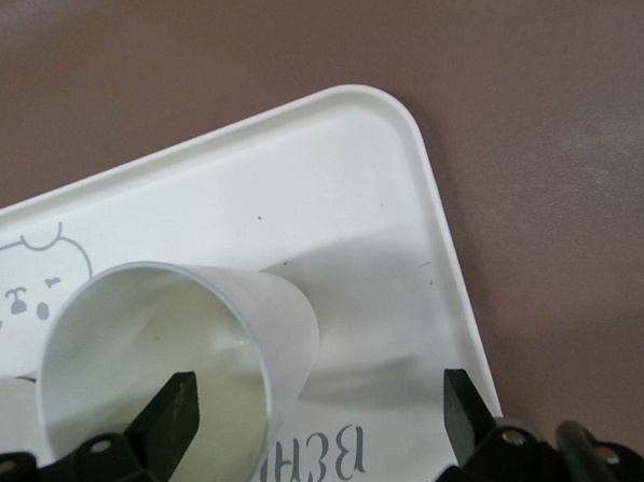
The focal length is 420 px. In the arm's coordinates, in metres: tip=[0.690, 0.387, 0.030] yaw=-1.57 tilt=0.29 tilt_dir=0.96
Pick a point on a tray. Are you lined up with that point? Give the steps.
Tray: at (324, 170)
Where the gripper would land: (320, 376)
Error right in the image ~ -0.006 m
Error up in the image ~ 0.087 m
Image right, in the arm's axes = (cos(yaw), sin(yaw)) = (cos(-1.57), sin(-1.57)) = (0.001, -1.000)
Image up, in the arm's axes = (-sin(yaw), cos(yaw)) = (1.000, 0.001)
Move = error right * image right + error up * image up = -0.006 * (0.001, -1.000) + 0.087 * (1.000, 0.001) = (0.087, 0.006) m
Goal = tip + move = (0.690, 0.387) + (0.087, 0.006) = (0.777, 0.393) m
Distance to move = sqrt(0.087**2 + 0.006**2) = 0.087 m
Lined up (within 0.02 m)? 0.087 >= 0.02, so no
